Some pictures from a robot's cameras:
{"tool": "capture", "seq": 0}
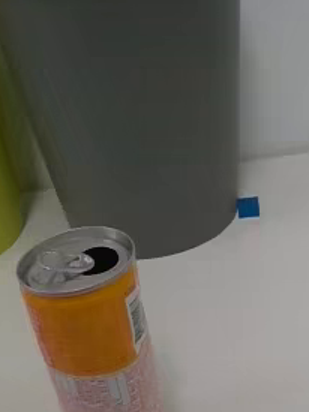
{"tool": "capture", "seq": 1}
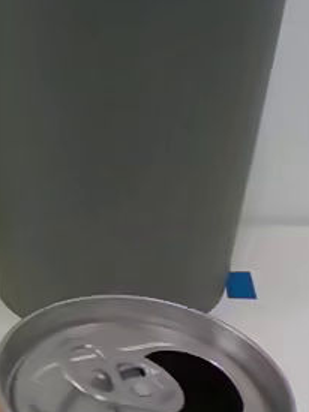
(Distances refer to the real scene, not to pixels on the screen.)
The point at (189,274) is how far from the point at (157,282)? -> 0.02 metres.
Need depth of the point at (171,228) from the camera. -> 0.32 metres.
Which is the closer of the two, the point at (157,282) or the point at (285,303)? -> The point at (157,282).
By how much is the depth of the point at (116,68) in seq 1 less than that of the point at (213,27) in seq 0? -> 0.15 metres.
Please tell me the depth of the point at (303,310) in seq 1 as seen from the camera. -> 0.38 metres.
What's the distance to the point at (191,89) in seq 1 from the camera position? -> 0.29 metres.
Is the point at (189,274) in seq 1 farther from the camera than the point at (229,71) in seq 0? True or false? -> False.
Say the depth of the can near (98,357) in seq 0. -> 0.24 metres.
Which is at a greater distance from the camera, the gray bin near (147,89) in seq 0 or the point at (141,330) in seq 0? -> The gray bin near (147,89) in seq 0.
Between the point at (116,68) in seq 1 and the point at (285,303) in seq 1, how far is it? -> 0.20 metres.
